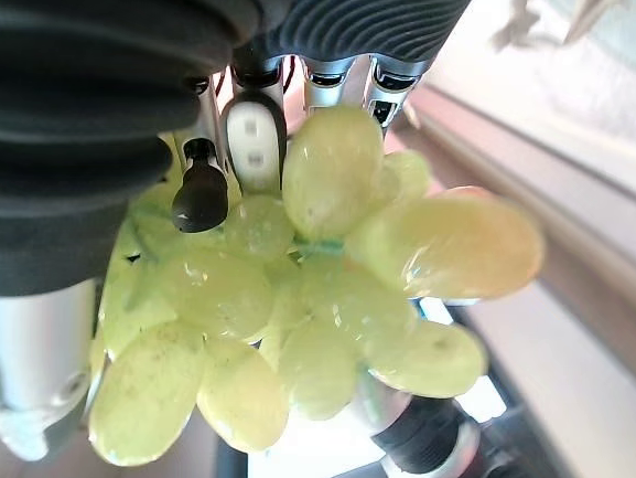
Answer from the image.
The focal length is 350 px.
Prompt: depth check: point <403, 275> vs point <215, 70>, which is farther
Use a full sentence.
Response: In this photo, of point <403, 275> and point <215, 70>, the more distant one is point <403, 275>.

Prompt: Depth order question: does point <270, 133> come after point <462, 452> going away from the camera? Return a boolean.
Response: false

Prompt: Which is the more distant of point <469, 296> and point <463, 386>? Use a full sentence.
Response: Comparing point <469, 296> with point <463, 386>, the object at greater depth is point <463, 386>.

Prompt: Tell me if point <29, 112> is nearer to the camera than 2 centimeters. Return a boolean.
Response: false

